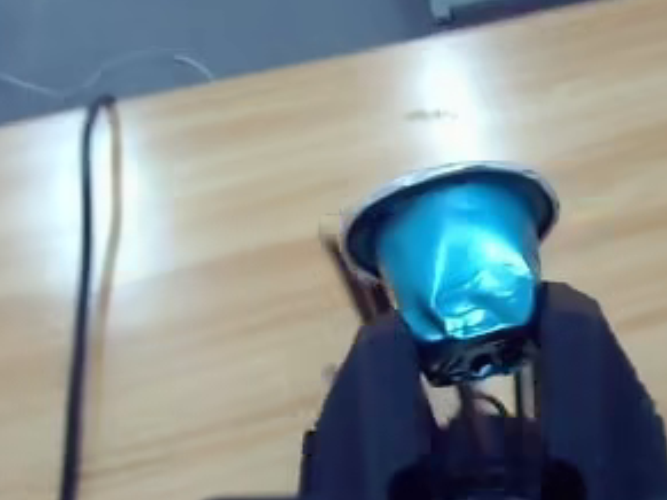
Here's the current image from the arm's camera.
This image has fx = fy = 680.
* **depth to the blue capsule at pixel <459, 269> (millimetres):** 100
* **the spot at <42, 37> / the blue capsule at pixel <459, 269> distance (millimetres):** 2189
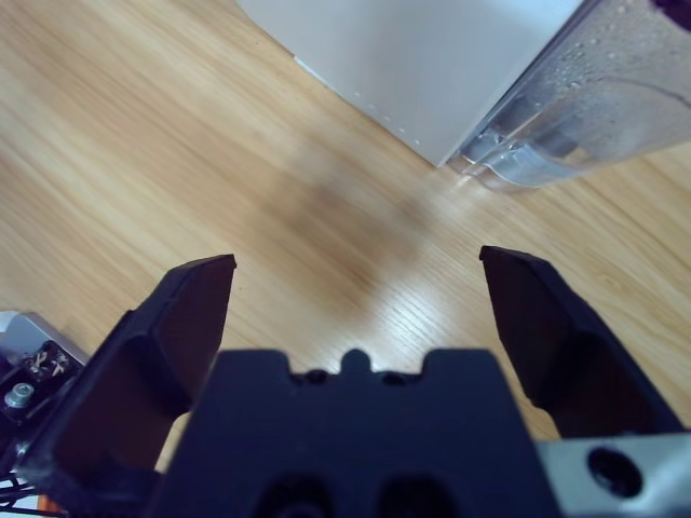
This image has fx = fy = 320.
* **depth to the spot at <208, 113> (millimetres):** 228
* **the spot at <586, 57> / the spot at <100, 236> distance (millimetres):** 297
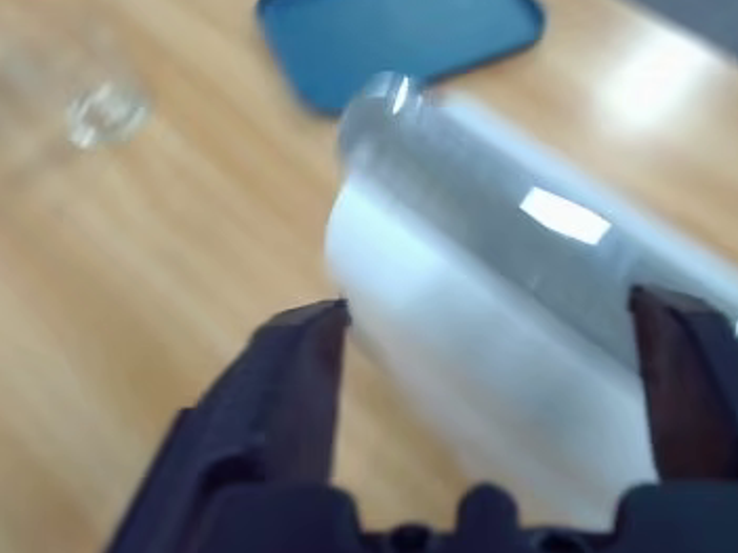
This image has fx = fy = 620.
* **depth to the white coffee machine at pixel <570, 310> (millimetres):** 200
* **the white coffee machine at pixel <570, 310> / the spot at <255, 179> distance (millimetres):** 384
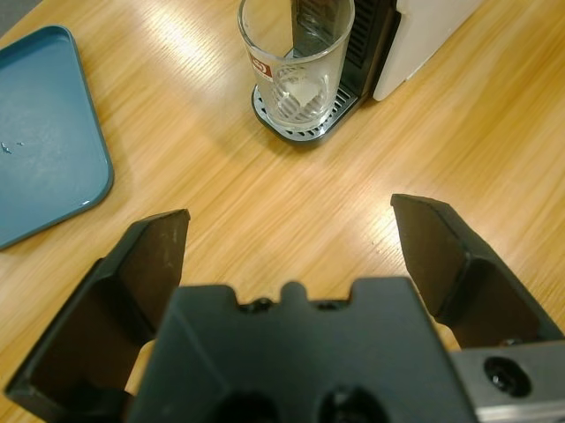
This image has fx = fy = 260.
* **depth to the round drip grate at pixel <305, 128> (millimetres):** 232
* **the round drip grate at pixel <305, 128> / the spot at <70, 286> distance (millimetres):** 265
